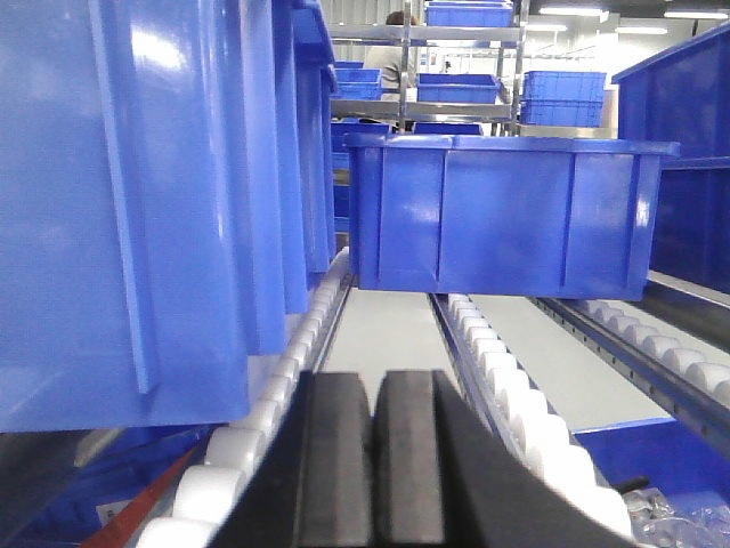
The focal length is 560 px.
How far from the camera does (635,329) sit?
45.1 cm

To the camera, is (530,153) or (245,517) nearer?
(245,517)

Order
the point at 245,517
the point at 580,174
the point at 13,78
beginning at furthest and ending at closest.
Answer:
the point at 580,174, the point at 13,78, the point at 245,517

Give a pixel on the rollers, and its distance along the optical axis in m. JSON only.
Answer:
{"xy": [491, 365], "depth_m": 0.441}

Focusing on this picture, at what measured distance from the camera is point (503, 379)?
1.351 ft

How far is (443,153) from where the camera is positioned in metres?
0.60

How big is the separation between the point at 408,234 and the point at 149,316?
0.44 meters

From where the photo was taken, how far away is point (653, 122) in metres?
0.86

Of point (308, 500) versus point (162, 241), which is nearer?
point (308, 500)

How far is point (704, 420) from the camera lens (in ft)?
1.16

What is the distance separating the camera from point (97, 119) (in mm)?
193

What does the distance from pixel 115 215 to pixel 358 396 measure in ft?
0.45

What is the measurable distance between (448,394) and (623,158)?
0.57 m

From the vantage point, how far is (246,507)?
74mm

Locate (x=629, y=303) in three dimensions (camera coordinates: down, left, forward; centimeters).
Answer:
(5.0, -29.3, 63.9)

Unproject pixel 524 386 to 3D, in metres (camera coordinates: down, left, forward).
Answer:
(0.091, -0.112, 0.404)

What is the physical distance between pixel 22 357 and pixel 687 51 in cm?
85.1

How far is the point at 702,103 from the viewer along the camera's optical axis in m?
0.75
